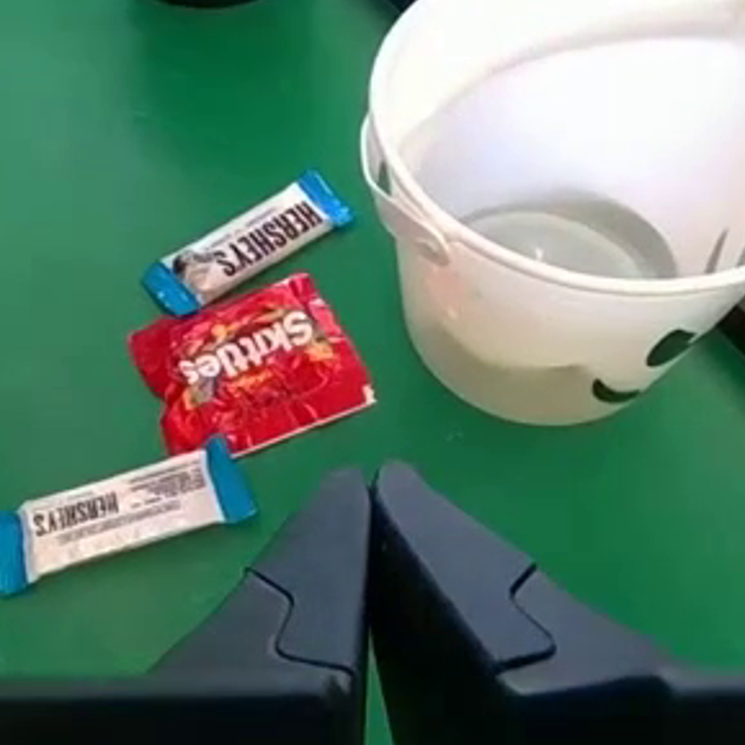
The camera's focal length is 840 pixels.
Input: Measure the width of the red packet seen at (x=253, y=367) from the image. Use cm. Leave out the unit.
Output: 7.9
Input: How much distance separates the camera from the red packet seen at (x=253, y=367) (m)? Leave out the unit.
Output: 0.334
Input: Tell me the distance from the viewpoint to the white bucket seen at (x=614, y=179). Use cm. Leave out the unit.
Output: 35.2
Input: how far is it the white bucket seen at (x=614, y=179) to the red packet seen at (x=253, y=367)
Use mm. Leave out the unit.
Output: 171
